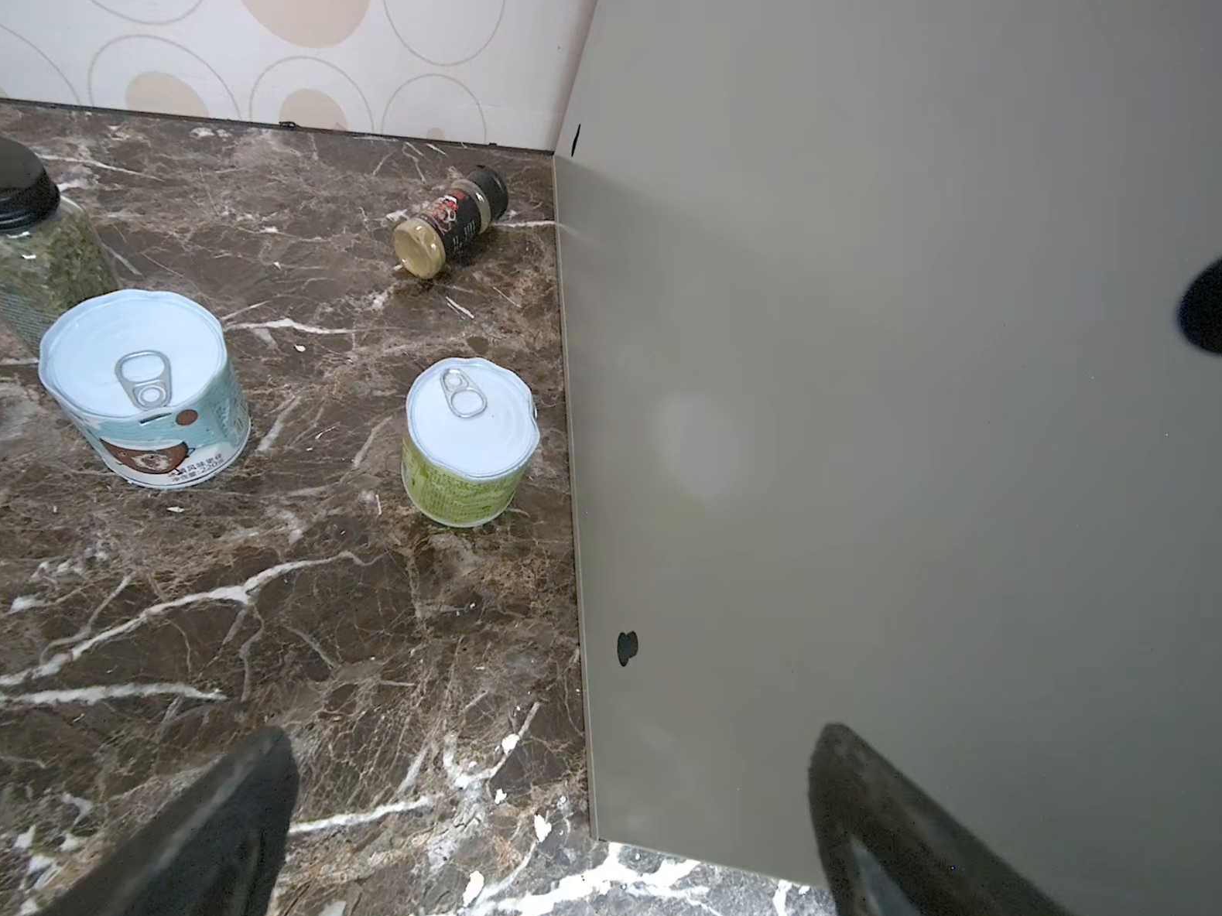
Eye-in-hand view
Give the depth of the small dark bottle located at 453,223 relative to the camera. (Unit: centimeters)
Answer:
39.5
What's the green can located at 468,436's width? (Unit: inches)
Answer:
2.8
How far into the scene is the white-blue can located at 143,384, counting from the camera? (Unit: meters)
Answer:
0.244
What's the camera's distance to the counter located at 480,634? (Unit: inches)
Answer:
11.6
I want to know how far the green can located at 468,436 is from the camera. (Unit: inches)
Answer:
11.1
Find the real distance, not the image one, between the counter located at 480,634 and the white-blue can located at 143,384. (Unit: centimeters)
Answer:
20.3
